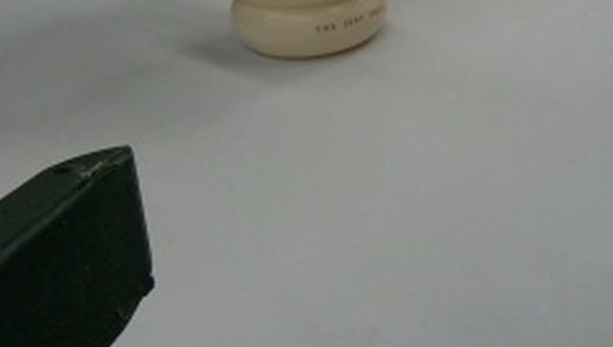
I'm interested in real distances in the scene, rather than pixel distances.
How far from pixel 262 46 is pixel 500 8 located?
173 mm

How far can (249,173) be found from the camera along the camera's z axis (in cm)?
25.3

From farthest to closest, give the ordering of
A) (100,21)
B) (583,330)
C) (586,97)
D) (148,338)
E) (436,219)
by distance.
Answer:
1. (100,21)
2. (586,97)
3. (436,219)
4. (148,338)
5. (583,330)

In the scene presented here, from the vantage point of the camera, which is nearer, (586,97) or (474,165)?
(474,165)

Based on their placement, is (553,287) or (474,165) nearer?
(553,287)

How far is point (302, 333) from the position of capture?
0.17 m

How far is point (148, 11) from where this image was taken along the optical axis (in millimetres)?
469

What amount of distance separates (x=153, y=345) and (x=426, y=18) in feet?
0.96

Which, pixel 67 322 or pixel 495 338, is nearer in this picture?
pixel 67 322

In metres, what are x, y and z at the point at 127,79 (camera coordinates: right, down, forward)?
(-0.109, -0.058, 0.359)

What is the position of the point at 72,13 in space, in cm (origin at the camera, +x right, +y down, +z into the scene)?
(-19.3, -13.4, 48.8)

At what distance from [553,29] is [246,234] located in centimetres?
24.9

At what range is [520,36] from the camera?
0.34 meters

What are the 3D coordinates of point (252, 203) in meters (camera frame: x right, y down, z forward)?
(-0.022, 0.013, 0.234)

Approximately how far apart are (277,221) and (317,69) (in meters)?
0.14

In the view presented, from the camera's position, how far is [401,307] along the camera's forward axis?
175 mm

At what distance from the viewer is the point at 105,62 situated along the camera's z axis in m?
0.39

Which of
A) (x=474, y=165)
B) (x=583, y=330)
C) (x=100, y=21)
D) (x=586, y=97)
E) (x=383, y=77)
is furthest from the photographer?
(x=100, y=21)

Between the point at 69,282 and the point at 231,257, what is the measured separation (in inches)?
5.32

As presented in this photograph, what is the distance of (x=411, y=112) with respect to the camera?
276mm

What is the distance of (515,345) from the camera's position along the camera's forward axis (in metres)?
0.15

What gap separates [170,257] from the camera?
0.702 feet
